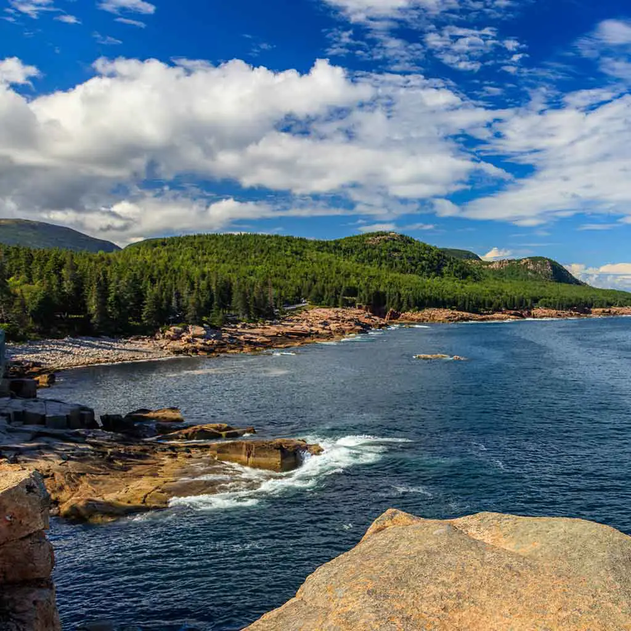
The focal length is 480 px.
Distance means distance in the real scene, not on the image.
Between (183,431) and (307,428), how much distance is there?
14293 mm

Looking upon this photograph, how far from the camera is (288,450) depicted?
149 ft

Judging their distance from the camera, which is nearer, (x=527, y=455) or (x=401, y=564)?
(x=401, y=564)

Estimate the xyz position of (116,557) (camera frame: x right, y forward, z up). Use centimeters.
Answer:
(-1227, 2988, -1498)

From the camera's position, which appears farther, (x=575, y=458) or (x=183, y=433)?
(x=183, y=433)

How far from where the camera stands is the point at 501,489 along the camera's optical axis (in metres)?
38.9

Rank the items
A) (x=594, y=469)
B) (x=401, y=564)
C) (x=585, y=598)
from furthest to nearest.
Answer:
1. (x=594, y=469)
2. (x=401, y=564)
3. (x=585, y=598)

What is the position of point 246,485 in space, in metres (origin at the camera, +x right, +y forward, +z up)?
(-5.76, 40.56, -14.24)

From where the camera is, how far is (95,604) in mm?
25766

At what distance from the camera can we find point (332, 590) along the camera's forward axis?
449 inches

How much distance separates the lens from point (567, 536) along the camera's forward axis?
12.4 m

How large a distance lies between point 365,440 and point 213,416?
22262 mm

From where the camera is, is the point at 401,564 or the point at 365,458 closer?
the point at 401,564

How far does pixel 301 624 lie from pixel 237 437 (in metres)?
44.5

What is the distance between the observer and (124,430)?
55.2 metres

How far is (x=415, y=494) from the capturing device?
3797 cm

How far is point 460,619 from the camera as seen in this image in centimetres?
973

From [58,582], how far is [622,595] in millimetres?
28950

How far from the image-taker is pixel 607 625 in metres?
9.07

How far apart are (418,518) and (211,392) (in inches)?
2630

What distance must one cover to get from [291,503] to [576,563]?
28.7 metres

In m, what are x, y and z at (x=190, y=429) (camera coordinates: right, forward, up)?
(-14.13, 54.78, -12.95)

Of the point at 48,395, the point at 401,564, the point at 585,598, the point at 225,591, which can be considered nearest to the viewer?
the point at 585,598
